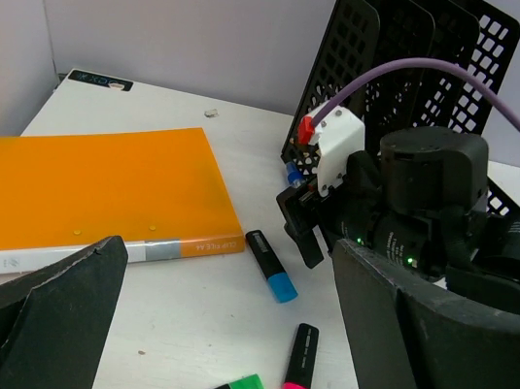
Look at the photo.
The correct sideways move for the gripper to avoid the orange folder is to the right.
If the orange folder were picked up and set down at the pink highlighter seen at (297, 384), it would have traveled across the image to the right.
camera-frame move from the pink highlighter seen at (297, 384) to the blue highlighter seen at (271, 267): 0.8 inches left, 4.1 inches up and 3.6 inches forward
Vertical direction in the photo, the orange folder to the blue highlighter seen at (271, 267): down.
